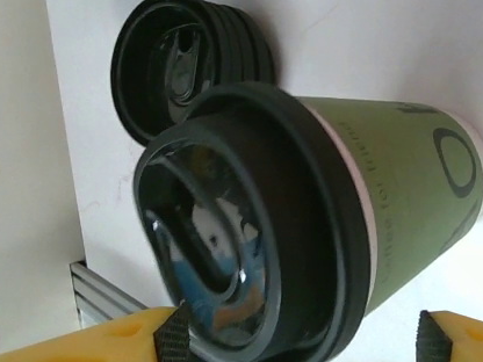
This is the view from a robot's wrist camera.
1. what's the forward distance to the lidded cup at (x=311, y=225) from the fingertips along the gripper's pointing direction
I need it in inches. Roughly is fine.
1 in
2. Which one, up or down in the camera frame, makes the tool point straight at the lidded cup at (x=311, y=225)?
Up
